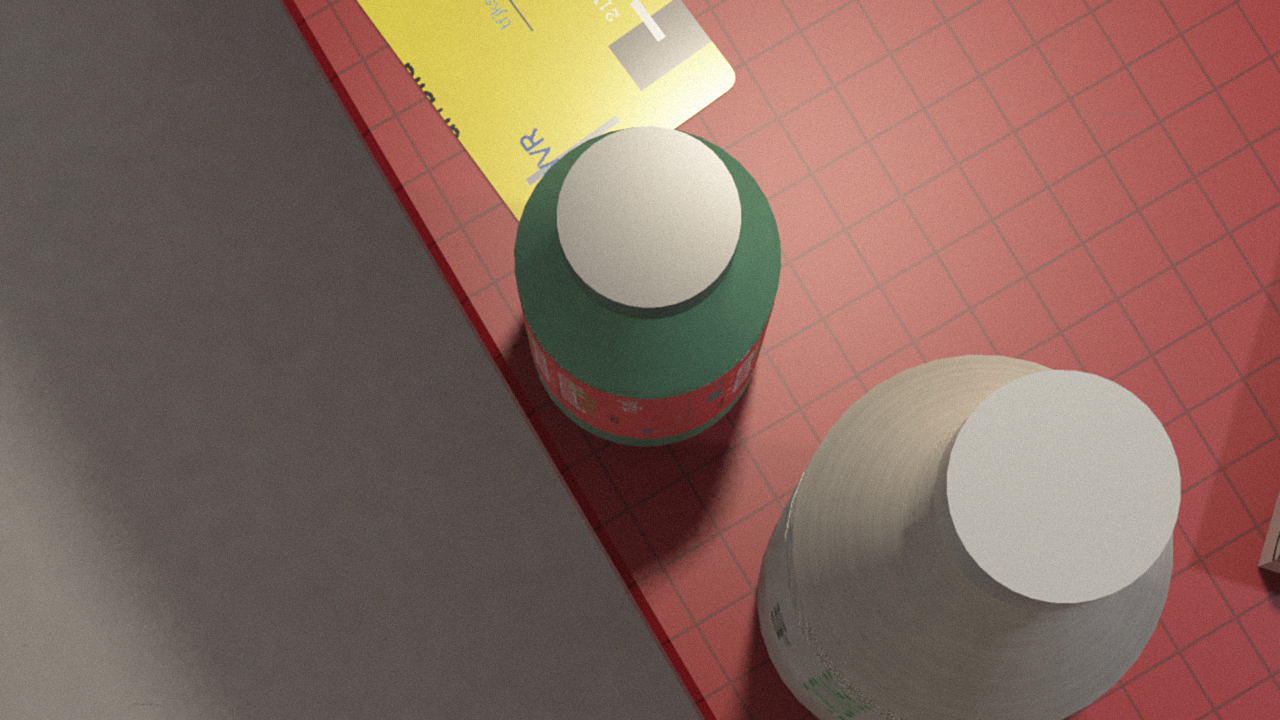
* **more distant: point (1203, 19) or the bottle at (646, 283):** point (1203, 19)
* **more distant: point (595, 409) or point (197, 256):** point (197, 256)
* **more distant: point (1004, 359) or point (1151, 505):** point (1004, 359)
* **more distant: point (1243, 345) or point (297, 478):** point (297, 478)
